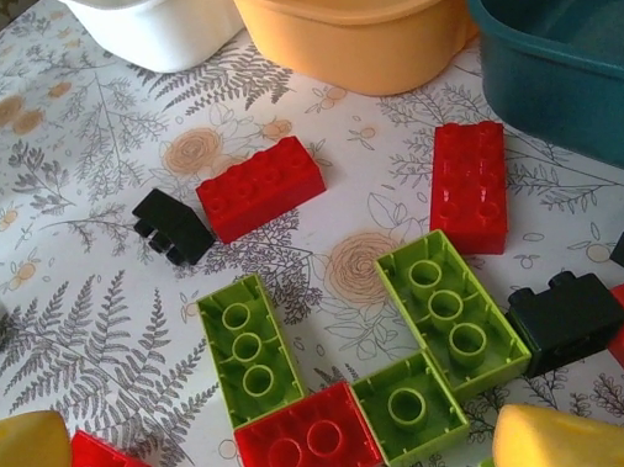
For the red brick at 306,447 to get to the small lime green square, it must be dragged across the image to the right.
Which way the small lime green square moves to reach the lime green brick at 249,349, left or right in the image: left.
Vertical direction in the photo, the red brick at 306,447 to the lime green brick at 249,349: up.
